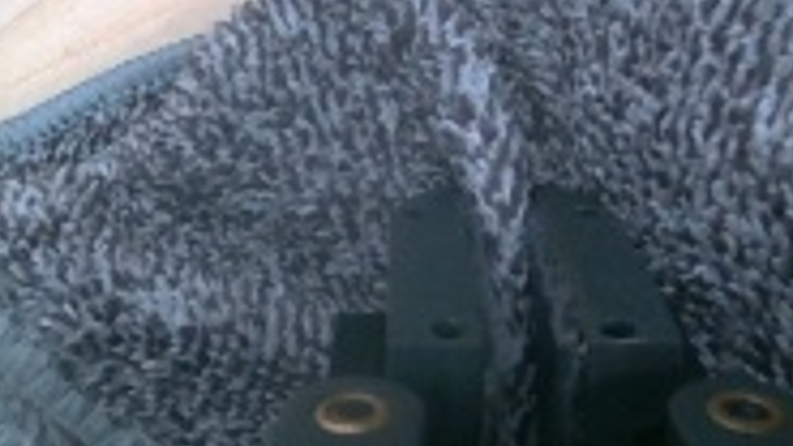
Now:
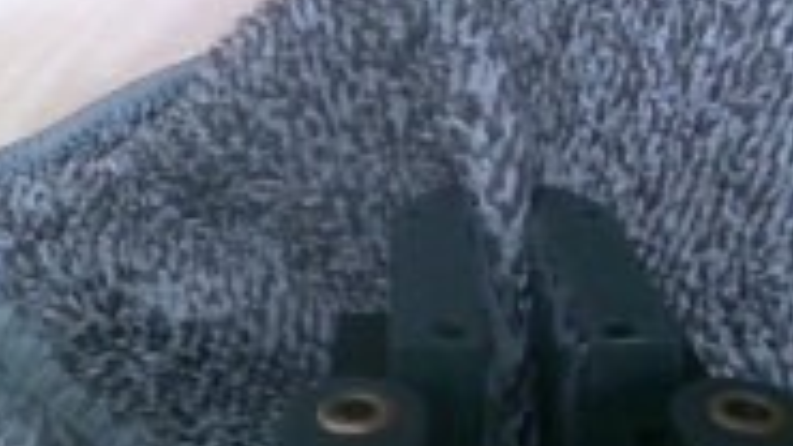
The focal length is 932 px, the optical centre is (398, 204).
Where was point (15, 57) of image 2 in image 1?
out of view
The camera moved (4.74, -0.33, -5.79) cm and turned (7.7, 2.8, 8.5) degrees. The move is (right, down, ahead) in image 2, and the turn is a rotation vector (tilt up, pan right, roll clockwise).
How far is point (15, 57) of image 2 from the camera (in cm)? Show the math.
Same point in image 1: out of view, so can't triangulate
Estimated depth ≈ 22.8 cm
